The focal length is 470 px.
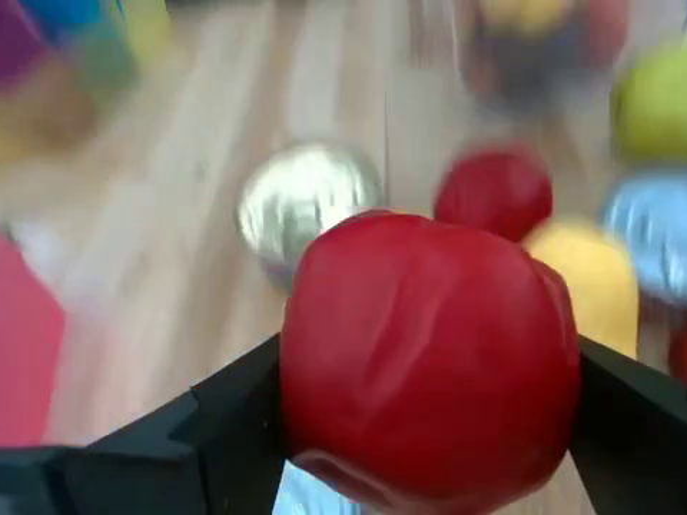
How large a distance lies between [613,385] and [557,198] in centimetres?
23.2

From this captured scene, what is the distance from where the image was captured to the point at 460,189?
9.28 inches

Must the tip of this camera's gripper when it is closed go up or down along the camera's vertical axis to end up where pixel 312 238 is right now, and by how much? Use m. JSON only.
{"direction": "up", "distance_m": 0.030}

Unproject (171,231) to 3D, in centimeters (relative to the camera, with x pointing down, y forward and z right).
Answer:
(-1.8, 33.6, -12.0)

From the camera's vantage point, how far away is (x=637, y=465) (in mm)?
68

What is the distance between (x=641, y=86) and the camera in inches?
9.71

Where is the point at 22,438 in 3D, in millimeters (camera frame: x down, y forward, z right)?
(92, 247, -162)

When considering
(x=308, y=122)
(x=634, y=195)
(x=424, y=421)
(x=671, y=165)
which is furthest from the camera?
(x=308, y=122)

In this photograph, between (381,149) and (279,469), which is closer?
(279,469)

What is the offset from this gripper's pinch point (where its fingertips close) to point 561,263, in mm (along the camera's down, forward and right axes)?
(-18, 71, 67)

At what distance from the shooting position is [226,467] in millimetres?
67

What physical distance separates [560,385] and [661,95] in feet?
0.783

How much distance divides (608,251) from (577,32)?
6.54 inches

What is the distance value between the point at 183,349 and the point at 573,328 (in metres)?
0.235

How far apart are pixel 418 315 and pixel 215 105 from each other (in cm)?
40.1

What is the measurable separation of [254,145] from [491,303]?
1.091 feet

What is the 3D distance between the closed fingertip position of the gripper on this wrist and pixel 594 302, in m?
0.101

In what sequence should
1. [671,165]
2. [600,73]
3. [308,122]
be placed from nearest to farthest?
[671,165] < [600,73] < [308,122]

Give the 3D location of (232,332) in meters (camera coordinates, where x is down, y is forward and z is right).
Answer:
(0.043, 0.272, -0.063)

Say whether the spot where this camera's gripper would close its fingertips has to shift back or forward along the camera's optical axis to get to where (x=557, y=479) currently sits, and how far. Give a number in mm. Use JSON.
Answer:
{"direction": "forward", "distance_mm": 80}

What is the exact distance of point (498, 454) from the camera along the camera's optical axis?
0.073 meters

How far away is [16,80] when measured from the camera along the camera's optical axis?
0.384m

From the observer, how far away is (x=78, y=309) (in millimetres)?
309

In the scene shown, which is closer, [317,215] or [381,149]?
[317,215]

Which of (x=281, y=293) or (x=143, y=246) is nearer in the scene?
(x=281, y=293)

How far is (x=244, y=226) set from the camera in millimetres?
263

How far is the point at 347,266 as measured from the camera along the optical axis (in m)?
0.082
